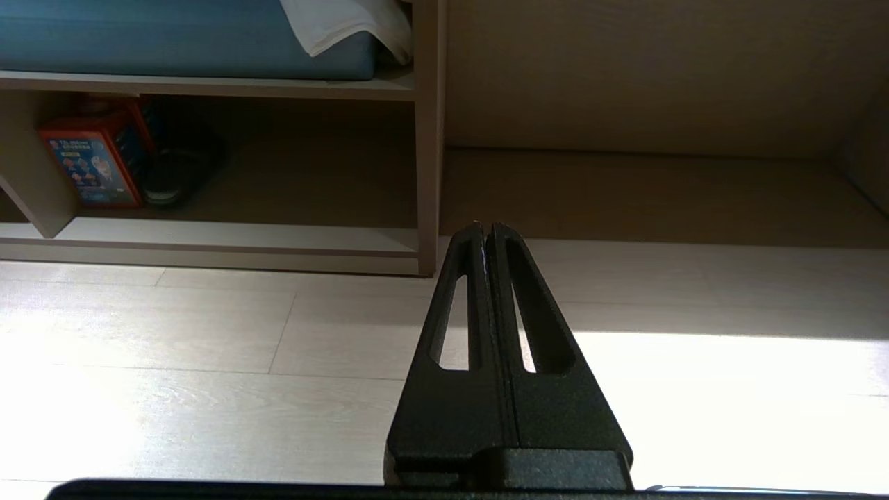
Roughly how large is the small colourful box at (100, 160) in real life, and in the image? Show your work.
Physical span ~ 19.7 cm
Opposite edges: (81, 116), (121, 207)
Apparent span = sqrt((121 - 81)**2 + (207 - 116)**2) = 99 px
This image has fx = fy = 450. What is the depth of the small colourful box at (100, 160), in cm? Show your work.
Depth = focal length * physical span / apparent span = 450 * 19.7 / 99 = 89.5 cm
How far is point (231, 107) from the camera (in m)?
1.26
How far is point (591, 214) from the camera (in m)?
1.14
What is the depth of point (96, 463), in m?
0.70
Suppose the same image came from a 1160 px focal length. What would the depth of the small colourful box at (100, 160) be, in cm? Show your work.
Depth = focal length * physical span / apparent span = 1160 * 19.7 / 99 = 230.8 cm
